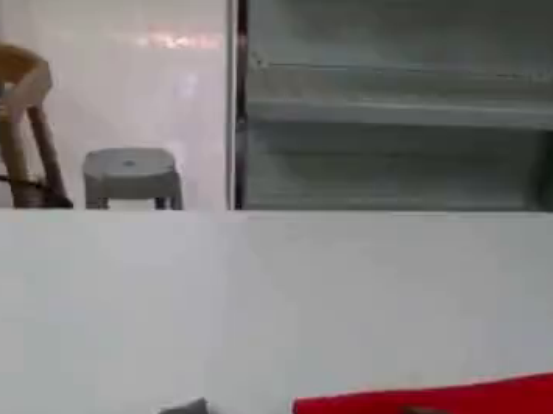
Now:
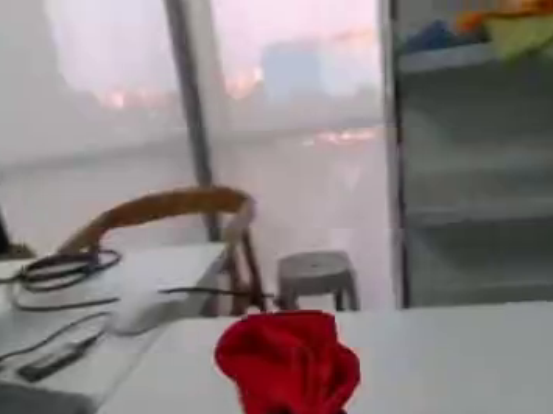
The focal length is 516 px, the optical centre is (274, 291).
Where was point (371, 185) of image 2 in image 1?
[204, 73]
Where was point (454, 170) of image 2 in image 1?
[300, 63]
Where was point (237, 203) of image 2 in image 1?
[25, 67]
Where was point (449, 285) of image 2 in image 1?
[285, 199]
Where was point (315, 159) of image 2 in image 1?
[136, 29]
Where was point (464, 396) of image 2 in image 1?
[342, 357]
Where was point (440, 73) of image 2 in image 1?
out of view
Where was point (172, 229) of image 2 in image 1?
out of view
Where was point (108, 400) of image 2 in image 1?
out of view
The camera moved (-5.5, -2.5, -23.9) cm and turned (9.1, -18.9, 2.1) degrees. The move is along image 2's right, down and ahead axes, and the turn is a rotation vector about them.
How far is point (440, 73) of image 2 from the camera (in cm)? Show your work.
In image 1: out of view, so can't triangulate
Depth by eye ≈ 148.6 cm
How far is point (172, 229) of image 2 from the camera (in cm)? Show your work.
In image 1: out of view, so can't triangulate
Depth by eye ≈ 202.2 cm
